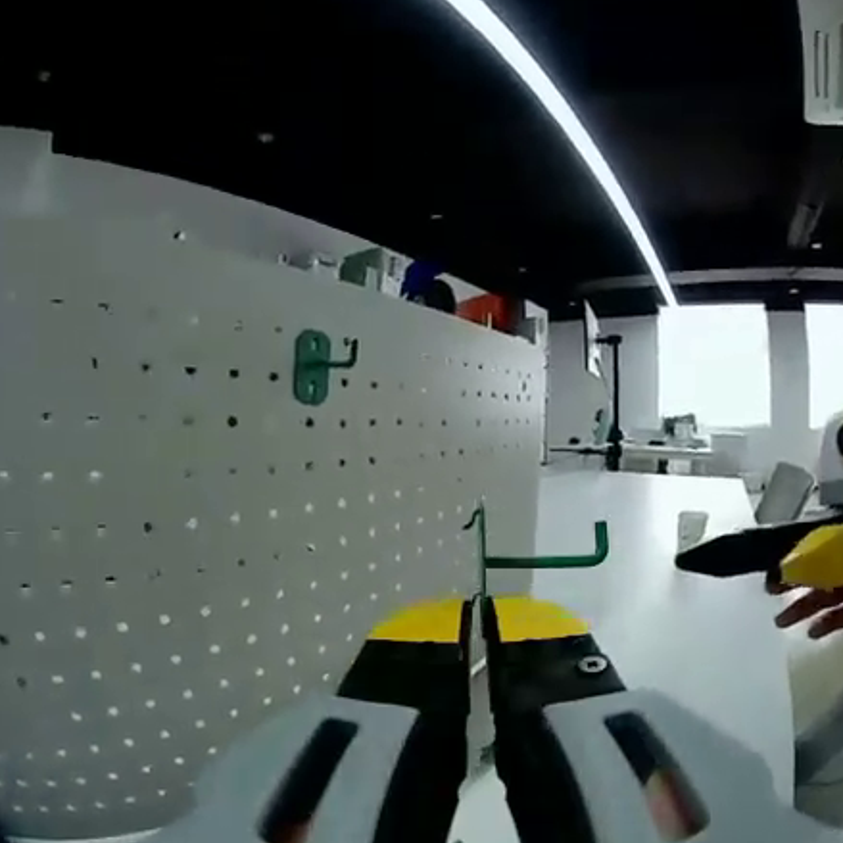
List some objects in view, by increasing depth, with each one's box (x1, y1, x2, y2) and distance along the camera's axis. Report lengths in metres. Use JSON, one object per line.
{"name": "gray chair", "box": [755, 461, 814, 524], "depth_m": 0.791}
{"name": "gray chair", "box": [703, 432, 749, 478], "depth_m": 3.445}

